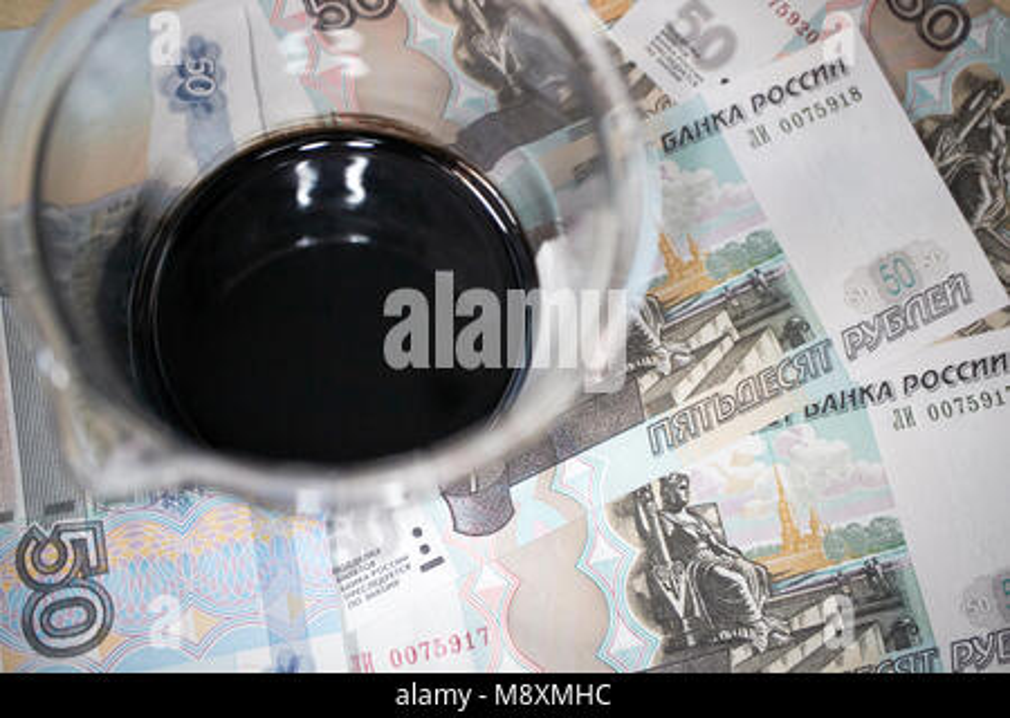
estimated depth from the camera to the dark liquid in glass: 33cm
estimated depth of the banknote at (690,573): 34cm
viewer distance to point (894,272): 35cm
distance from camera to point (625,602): 34cm
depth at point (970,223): 36cm
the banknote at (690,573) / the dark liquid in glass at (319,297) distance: 9cm
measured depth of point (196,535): 33cm
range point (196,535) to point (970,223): 17cm
